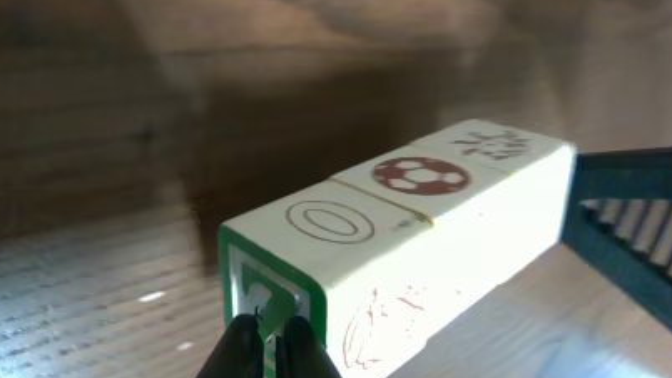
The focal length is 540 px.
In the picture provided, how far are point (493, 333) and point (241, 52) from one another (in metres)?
0.201

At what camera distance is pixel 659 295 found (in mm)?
148

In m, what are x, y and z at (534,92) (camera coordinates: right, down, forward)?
(0.077, -0.038, 0.220)

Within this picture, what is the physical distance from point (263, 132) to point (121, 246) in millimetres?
40

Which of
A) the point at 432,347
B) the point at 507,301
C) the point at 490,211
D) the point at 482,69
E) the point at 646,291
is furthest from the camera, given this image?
the point at 507,301

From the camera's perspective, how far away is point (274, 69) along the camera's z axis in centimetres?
12.0

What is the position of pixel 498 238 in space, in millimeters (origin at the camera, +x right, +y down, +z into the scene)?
(36, 11, 127)

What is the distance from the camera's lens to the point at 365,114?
0.486 feet

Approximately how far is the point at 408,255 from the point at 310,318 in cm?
2.2

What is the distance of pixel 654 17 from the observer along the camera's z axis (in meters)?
0.302

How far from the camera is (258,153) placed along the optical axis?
12.4cm

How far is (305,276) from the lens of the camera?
91mm

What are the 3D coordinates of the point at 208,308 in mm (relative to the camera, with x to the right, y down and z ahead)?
(-30, 28, 126)

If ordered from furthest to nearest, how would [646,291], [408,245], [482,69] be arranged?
[482,69], [646,291], [408,245]

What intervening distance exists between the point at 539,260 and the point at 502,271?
0.514 feet

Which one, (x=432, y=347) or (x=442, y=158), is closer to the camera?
(x=442, y=158)

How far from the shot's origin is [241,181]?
12.2 cm

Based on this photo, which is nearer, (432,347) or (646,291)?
(646,291)

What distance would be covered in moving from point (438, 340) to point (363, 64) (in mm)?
126

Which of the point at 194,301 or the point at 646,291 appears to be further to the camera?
the point at 646,291

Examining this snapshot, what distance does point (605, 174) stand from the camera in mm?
146

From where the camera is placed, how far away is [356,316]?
0.096 metres

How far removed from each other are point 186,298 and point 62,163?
44 mm
